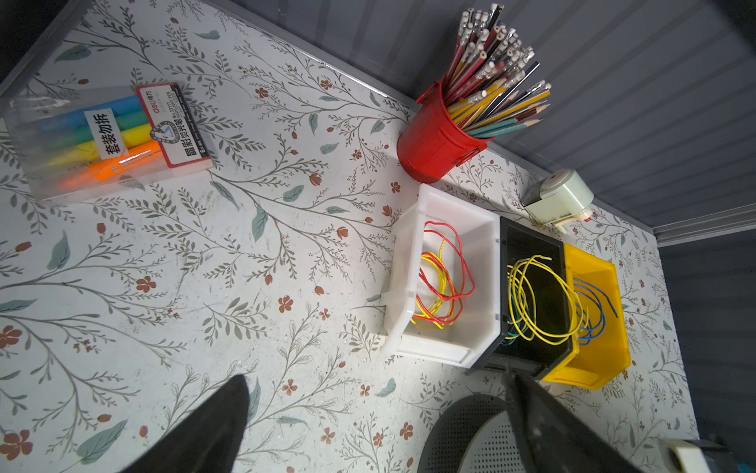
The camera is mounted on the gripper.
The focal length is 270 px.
- Compute the distance along the gripper's forward axis from the finger tips to the highlighter pack. (Unit: inches)
= 8.0
- fingers to the red cup how far
(Unit: inches)
= 12.2
- Should you shift left or right to be lined up with the highlighter pack?
= left
- how about the highlighter pack, up or down from the gripper axis in the gripper cam?
= up
